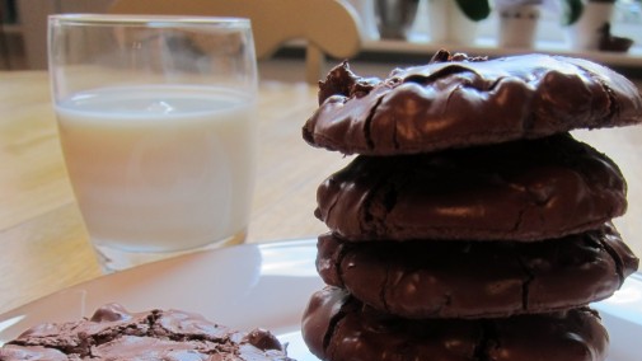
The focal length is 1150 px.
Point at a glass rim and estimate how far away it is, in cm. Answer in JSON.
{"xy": [150, 20], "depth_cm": 41.4}
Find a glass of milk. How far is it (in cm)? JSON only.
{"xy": [155, 131], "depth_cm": 40.8}
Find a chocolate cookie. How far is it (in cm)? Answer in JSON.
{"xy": [468, 104], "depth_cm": 27.6}
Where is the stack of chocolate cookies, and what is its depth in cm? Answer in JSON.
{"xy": [467, 257], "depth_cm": 30.5}
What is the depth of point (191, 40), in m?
0.418
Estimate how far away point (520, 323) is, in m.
0.315
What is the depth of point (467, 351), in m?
0.308
